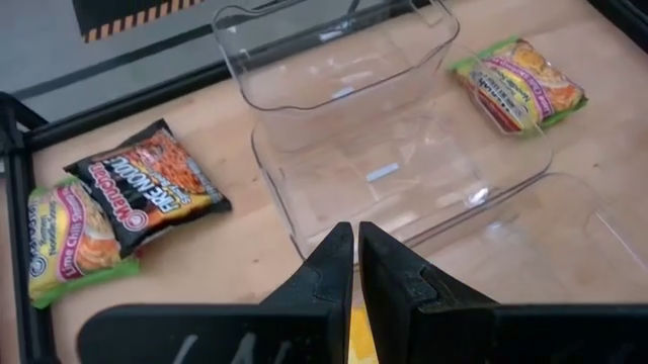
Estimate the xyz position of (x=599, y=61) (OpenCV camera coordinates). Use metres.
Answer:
(0.392, -0.178, 0.465)

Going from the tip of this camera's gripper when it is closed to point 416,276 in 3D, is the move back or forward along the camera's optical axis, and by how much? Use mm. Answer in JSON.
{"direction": "back", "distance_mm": 41}

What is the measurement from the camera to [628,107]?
435mm

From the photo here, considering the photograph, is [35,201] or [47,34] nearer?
[35,201]

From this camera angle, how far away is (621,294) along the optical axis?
0.347m

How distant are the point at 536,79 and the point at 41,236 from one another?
2.003ft

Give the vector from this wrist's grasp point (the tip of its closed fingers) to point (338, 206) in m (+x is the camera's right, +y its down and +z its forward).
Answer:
(0.004, 0.007, 0.286)

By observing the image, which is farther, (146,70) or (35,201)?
(146,70)

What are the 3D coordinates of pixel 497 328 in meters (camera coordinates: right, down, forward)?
(0.019, 0.016, 0.036)

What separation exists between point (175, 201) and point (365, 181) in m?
0.220

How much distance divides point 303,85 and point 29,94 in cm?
173.7

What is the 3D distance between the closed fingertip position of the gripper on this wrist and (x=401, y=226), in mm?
286

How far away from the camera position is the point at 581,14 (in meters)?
0.499

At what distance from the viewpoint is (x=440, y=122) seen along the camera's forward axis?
0.436 m

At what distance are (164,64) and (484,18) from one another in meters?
1.491

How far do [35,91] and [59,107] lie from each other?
17.1 centimetres

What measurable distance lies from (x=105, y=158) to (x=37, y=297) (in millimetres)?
157

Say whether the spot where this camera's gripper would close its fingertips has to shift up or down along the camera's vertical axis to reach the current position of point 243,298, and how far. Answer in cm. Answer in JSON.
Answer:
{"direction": "down", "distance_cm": 10.5}

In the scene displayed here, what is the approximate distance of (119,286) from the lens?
36.5 centimetres

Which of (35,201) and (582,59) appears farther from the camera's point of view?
(582,59)

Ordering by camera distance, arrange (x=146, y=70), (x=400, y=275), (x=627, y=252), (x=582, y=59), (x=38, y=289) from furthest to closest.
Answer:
(x=146, y=70) > (x=582, y=59) > (x=627, y=252) > (x=38, y=289) > (x=400, y=275)

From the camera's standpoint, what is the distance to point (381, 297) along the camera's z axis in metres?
0.079

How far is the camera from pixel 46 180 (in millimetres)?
416

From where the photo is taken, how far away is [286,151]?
0.427m

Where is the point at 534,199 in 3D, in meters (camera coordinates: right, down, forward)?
(0.249, 0.017, 0.391)

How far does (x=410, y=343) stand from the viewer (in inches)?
2.42

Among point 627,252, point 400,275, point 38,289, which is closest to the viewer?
point 400,275
